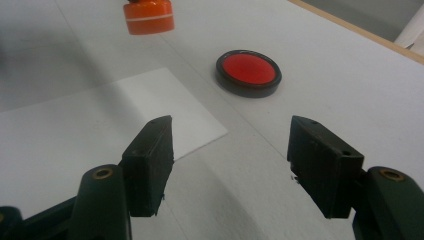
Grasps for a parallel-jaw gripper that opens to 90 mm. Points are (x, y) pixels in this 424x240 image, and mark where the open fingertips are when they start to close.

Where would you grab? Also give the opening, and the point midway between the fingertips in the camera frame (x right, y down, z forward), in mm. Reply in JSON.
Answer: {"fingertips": [[206, 65], [289, 86]], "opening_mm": 90, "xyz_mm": [37, -47, 230]}

